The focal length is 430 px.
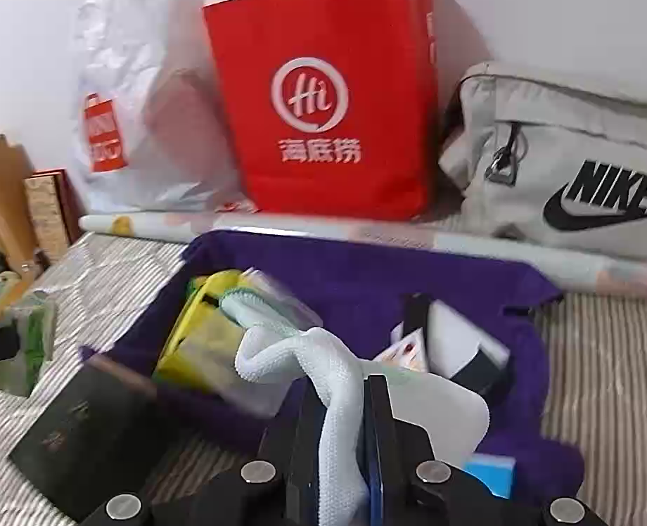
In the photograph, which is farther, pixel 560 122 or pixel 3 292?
pixel 3 292

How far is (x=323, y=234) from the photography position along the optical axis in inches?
17.20

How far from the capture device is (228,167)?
1.797 ft

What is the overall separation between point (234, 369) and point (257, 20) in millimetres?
343

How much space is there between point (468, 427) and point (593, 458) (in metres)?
0.207

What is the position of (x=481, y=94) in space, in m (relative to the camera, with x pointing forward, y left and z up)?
(0.390, -0.156, 0.170)

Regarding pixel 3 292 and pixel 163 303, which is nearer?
pixel 163 303

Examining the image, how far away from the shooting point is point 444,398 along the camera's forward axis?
0.130 m

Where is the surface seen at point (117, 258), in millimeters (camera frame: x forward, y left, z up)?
(537, 278, 8)

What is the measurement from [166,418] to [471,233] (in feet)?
1.123

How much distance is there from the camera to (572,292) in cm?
37.0

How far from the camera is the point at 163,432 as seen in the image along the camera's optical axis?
292 mm

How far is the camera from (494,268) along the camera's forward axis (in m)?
0.361

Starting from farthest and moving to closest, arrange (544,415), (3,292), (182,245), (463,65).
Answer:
(3,292) > (182,245) > (463,65) > (544,415)

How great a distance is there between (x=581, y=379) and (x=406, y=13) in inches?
14.04

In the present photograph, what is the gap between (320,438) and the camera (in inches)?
3.71

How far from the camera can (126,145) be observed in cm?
47.8
